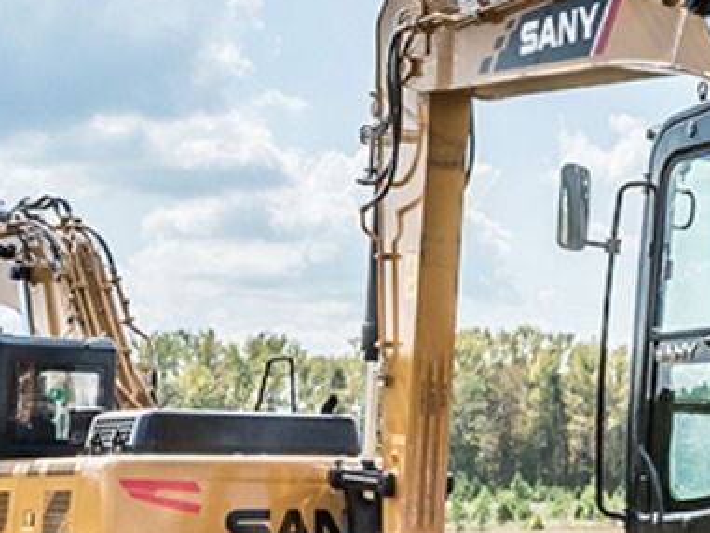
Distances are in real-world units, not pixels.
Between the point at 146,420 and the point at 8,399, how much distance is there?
5.33 ft

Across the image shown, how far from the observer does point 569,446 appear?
237 ft

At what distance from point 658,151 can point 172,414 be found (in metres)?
5.34

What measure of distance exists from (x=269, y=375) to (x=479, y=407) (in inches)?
2513

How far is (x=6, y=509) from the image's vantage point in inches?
404

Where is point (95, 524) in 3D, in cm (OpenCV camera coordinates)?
(-136, 137, 938)

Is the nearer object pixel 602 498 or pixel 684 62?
pixel 602 498

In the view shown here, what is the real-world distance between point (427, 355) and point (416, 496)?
0.78 m

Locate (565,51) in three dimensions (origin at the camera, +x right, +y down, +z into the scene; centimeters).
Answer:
(105, -106, 888)

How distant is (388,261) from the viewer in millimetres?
10045

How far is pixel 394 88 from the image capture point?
1011cm

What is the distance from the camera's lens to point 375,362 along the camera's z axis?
10094mm

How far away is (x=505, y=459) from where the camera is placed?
246 feet

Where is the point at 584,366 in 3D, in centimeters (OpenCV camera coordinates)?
(960, 419, 7422)

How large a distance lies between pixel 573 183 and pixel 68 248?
9.30 metres

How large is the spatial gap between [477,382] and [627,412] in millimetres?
70507

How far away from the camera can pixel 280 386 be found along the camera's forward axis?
12.5 m

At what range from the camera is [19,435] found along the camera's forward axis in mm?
11786

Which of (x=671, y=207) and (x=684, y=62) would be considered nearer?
(x=671, y=207)

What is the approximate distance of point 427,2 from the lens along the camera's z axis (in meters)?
9.92
